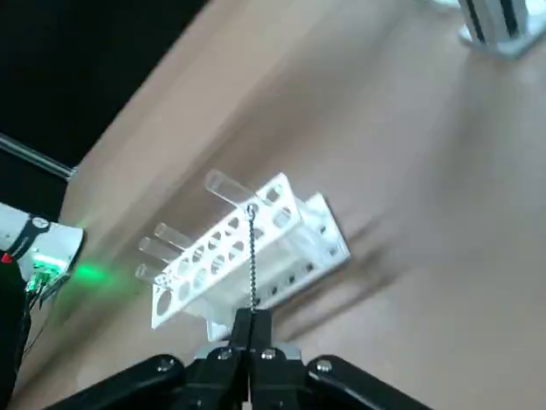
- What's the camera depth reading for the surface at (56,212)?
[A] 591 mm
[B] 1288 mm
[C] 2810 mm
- [B]
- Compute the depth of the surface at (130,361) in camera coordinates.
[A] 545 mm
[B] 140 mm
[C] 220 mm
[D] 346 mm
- [A]
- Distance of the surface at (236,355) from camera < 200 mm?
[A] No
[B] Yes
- [B]
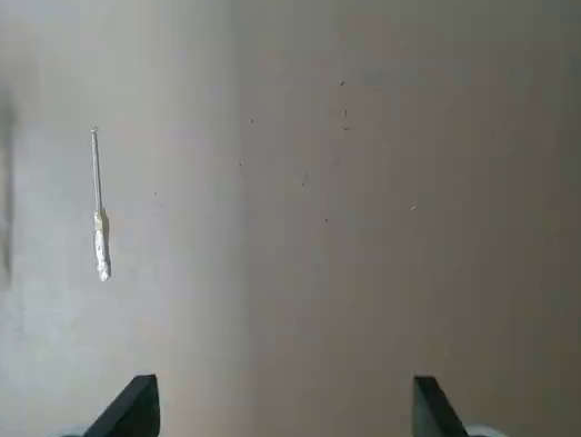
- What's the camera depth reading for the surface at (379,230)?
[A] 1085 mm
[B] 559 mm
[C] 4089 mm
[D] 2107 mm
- [B]
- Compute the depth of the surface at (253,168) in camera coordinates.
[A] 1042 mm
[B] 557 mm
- [B]
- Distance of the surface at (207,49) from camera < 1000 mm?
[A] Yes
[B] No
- [A]
